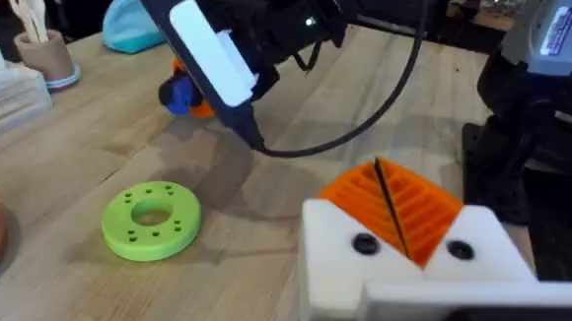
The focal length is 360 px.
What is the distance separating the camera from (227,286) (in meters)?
0.309

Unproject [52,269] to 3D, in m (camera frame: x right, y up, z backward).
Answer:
(-0.197, -0.092, -0.303)

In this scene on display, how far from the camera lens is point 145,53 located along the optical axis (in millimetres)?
657

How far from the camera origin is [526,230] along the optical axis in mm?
392

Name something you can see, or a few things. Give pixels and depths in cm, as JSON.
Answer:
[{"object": "lime-green disc", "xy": [152, 219], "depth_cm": 35.2}]

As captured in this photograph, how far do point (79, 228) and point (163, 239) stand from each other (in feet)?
0.293

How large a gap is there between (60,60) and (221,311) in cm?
44.3

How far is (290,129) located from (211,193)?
16.6 centimetres

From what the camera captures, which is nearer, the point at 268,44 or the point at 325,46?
the point at 268,44

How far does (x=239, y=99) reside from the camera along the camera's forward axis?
274mm

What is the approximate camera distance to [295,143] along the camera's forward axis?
1.593ft

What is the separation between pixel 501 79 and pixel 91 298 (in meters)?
0.456

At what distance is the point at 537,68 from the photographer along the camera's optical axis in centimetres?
37.0

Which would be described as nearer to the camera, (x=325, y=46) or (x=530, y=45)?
(x=530, y=45)

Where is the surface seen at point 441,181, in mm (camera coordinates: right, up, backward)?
(196, -27, -454)

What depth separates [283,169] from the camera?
438 millimetres

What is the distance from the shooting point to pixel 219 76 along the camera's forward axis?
270mm
